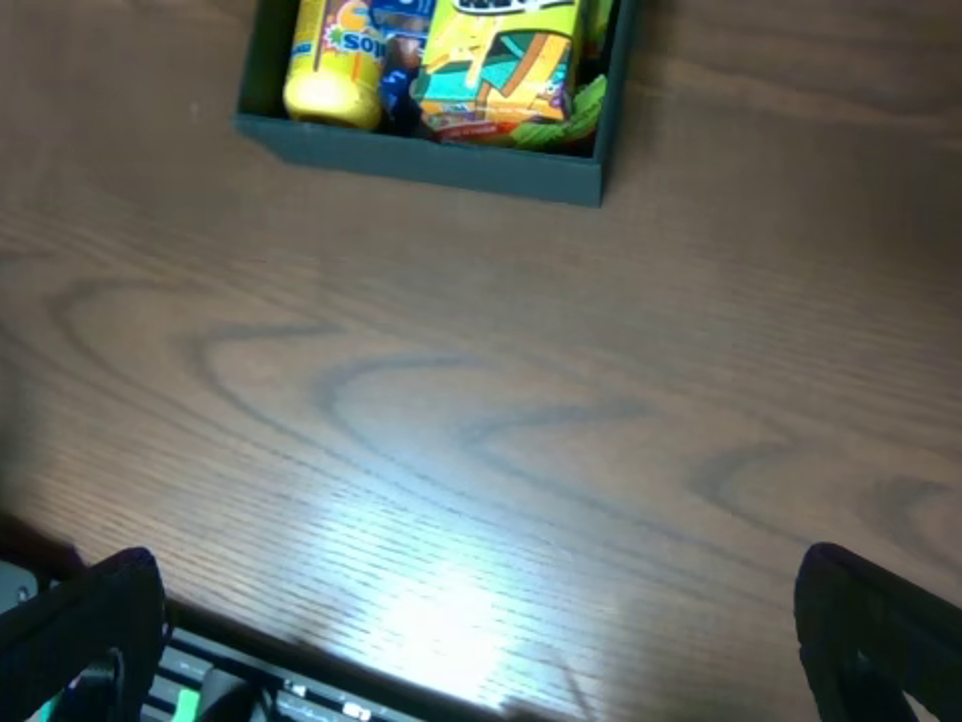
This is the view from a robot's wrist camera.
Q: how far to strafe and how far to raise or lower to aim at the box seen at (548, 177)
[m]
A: 0.040 right / 0.015 up
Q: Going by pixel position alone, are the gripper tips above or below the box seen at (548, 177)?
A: Below.
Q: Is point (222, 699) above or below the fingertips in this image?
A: Below.
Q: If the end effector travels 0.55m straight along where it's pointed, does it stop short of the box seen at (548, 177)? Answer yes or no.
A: No.
